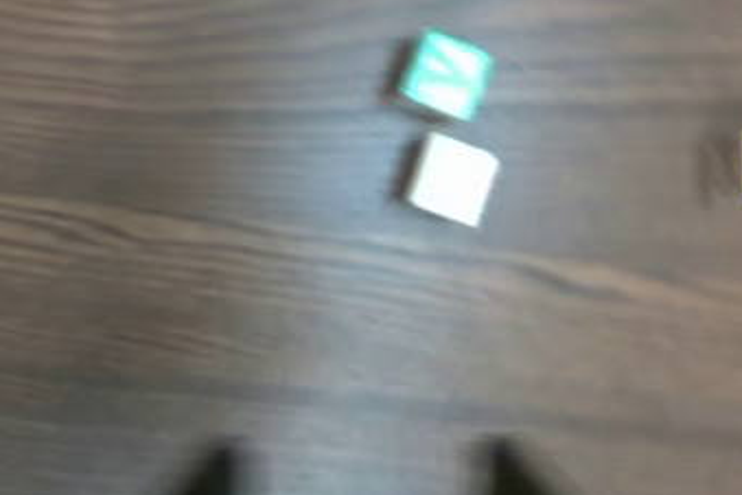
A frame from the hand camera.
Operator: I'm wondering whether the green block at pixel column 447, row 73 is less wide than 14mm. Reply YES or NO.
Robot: NO
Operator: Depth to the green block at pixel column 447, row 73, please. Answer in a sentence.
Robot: The green block at pixel column 447, row 73 has a depth from the camera of 28.9cm.
